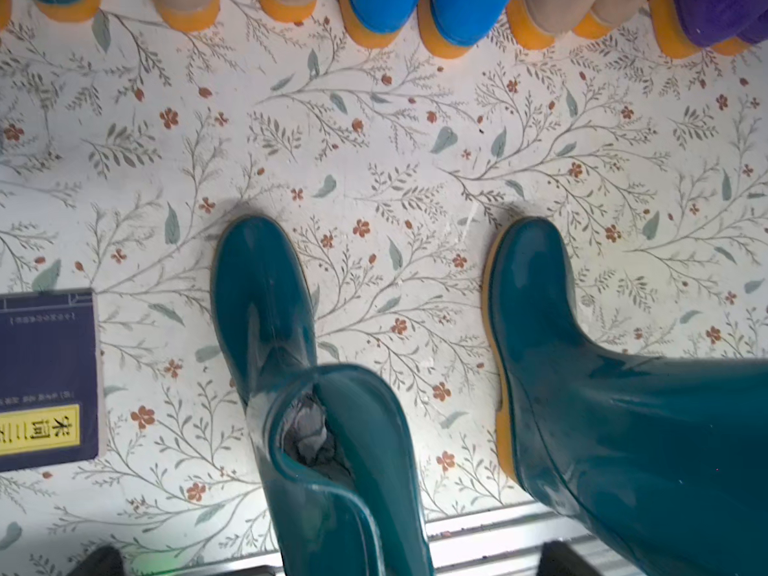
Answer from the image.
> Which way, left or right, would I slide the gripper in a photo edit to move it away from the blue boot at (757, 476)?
left
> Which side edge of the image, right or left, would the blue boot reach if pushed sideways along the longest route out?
left
